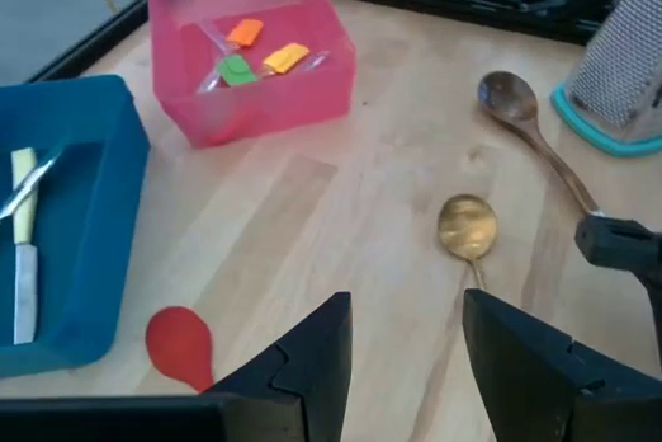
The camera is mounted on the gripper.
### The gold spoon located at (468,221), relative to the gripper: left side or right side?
right

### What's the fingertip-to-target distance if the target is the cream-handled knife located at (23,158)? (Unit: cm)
44.4

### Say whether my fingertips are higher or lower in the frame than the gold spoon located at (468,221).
Lower

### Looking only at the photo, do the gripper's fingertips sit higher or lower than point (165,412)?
Higher

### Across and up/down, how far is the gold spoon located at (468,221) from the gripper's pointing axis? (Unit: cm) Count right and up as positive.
7.0, -4.7

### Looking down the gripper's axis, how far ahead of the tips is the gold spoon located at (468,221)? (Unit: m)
0.212

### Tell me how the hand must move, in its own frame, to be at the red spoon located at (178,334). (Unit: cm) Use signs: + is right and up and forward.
-14.8, -11.6, 15.8

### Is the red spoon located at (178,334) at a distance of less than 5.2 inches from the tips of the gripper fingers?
No

